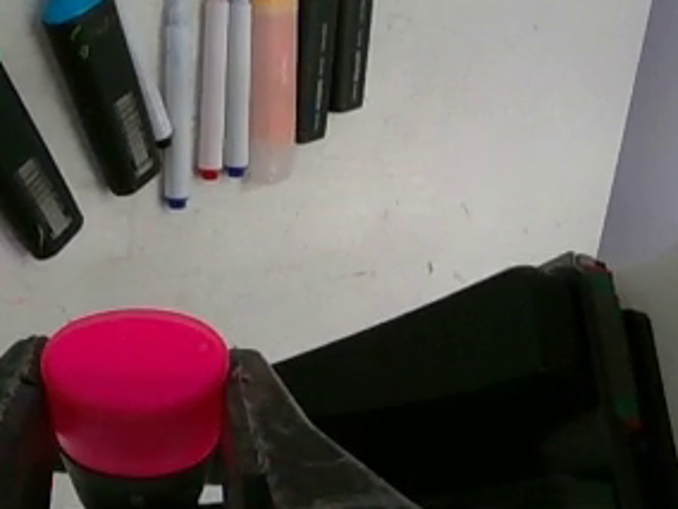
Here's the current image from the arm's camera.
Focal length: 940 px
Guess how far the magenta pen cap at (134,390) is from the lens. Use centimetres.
Approximately 12.0 cm.
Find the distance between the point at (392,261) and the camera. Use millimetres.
It's 534 mm away.
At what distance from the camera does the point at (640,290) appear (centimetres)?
18.5 cm, roughly.
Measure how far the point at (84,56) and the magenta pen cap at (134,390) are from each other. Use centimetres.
Roughly 20.9 cm in a straight line.
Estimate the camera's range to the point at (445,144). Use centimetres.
Depth: 55.0 cm.
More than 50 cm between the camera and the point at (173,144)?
no
